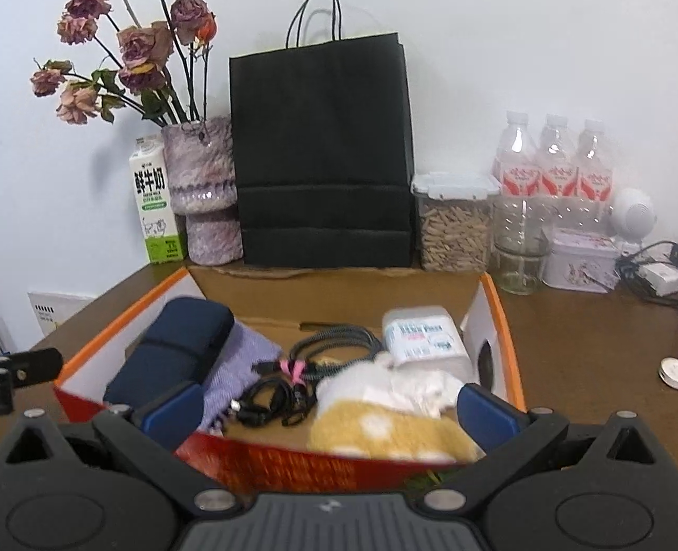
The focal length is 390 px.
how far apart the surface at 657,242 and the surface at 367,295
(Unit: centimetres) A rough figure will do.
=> They're about 52 centimeters apart.
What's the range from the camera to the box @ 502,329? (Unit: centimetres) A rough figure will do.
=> I'd estimate 27 centimeters.
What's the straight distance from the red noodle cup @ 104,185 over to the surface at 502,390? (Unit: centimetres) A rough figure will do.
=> This image doesn't seem to have a red noodle cup in it.
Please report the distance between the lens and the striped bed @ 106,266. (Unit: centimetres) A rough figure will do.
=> This image doesn't seem to have a striped bed in it.
